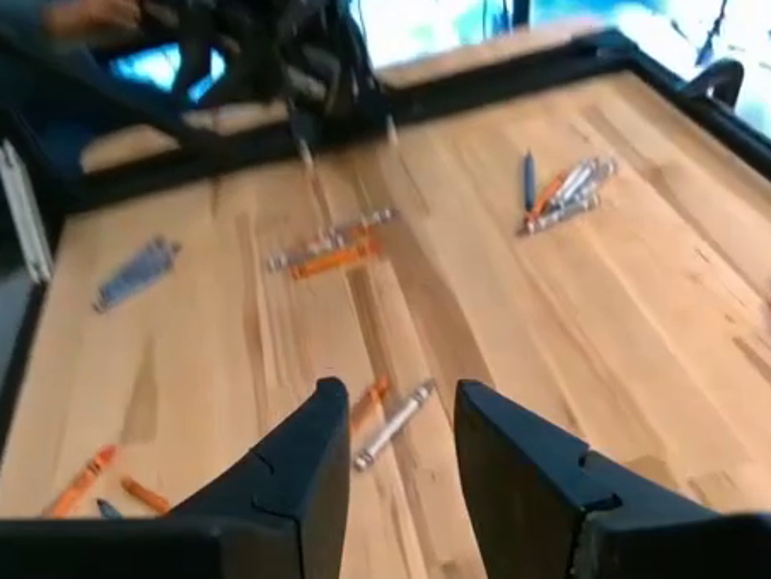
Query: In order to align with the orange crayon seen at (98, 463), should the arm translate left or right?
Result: left
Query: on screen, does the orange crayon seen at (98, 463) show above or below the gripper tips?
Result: below
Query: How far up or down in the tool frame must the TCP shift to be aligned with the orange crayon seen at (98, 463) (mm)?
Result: down by 209 mm
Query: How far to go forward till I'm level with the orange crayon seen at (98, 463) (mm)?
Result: 262 mm
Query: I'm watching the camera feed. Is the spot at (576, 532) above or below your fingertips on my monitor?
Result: below
